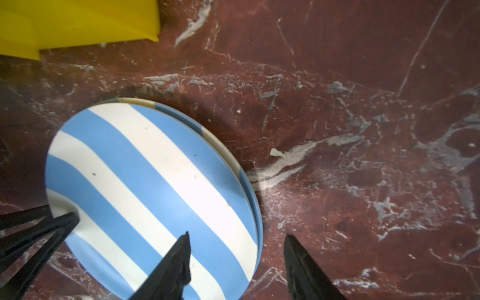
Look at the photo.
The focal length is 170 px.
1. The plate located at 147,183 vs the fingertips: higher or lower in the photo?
higher
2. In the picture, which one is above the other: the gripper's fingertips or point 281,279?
the gripper's fingertips
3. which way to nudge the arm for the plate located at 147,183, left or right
left
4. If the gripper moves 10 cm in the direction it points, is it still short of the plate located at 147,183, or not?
no
